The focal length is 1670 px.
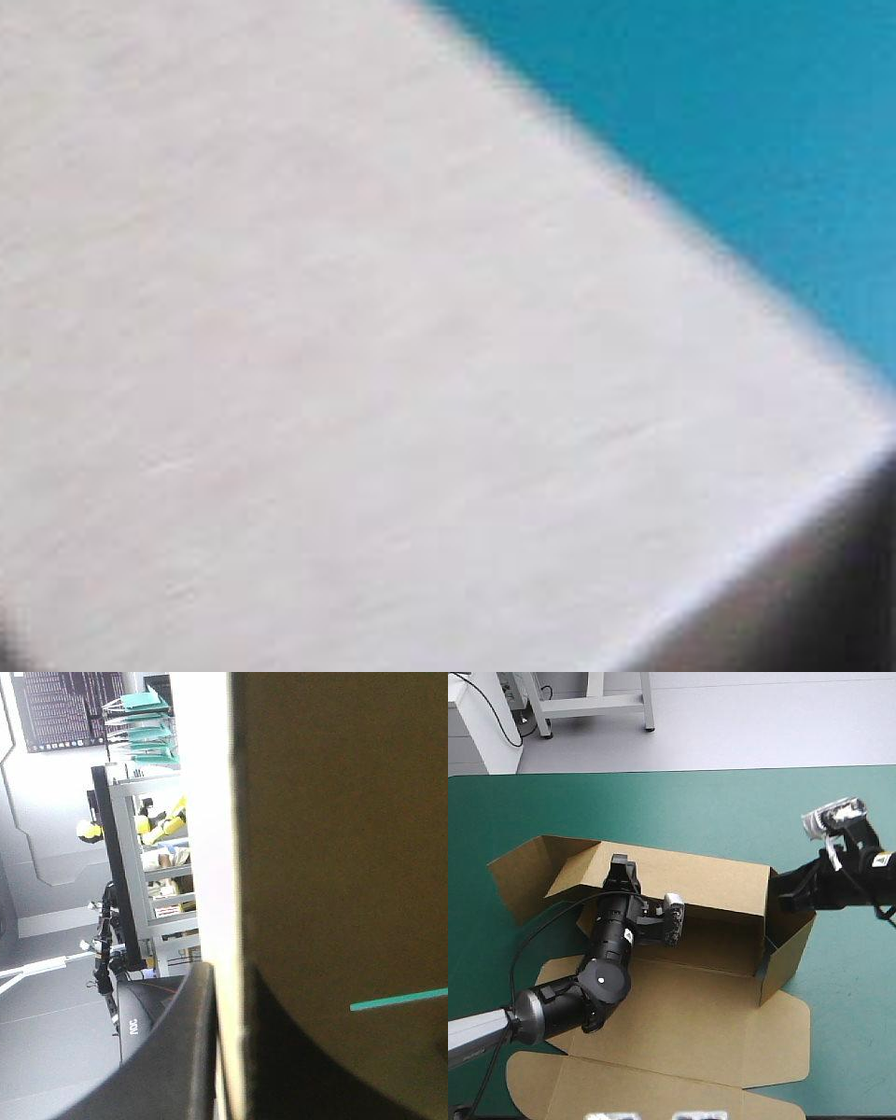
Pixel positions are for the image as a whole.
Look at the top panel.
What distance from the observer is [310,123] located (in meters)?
0.247

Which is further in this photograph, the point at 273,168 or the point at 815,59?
the point at 815,59

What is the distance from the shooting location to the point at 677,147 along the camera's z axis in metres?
0.428

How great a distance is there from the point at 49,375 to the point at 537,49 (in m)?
0.241

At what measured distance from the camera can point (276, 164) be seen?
0.802ft

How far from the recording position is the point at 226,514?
22.0cm

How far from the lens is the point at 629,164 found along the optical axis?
428mm

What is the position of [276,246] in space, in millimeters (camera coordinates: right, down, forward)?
(-24, -13, 238)

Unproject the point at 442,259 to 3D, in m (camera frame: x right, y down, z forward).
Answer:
(-0.001, -0.010, 0.234)

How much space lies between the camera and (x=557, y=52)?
0.446m

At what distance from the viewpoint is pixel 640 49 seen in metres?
0.442

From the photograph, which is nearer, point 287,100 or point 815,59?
point 287,100

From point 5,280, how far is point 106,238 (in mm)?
17

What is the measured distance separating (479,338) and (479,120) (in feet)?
0.114

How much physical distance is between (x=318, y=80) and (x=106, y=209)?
37 millimetres

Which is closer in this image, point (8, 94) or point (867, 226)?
point (8, 94)

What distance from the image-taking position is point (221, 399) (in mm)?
228
